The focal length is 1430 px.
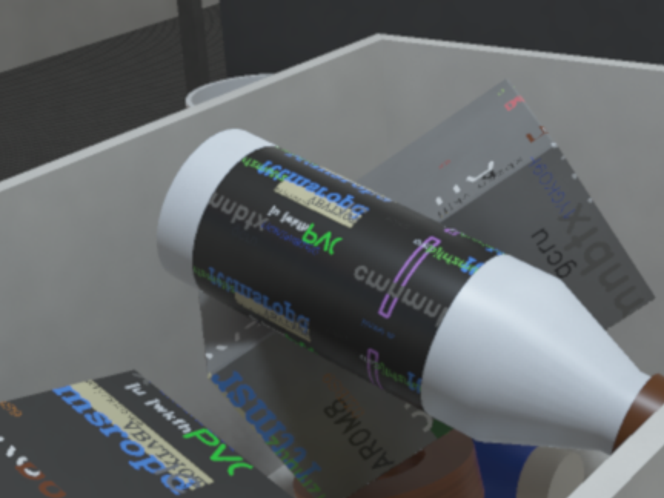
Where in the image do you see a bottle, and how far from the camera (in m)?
(400, 300), 0.421 m

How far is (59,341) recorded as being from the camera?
1.645 feet

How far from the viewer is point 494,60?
595 millimetres

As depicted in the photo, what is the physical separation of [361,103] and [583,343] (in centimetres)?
23.8

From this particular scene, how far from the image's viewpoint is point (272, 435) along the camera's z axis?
1.566ft

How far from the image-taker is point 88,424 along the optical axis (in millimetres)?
421

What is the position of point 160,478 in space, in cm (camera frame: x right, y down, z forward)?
(-4.9, 6.6, 41.1)

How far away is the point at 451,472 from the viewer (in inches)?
19.57

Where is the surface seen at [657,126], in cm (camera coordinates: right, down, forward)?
(12.7, -4.8, 56.0)

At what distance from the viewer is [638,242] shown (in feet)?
1.91

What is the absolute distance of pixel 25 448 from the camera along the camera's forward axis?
0.40 m

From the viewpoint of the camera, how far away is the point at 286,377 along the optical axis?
1.536 ft
